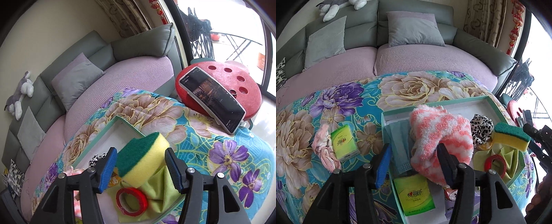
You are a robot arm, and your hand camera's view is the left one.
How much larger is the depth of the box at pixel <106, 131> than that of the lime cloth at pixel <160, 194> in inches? 5.2in
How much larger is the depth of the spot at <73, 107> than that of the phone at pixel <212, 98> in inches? 17.0in
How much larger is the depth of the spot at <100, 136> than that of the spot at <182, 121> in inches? 2.2in
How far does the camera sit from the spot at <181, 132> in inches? 7.2in
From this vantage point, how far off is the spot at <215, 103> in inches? 6.7in
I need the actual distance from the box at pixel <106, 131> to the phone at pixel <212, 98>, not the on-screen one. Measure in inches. 10.2in
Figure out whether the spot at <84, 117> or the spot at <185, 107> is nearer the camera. the spot at <185, 107>
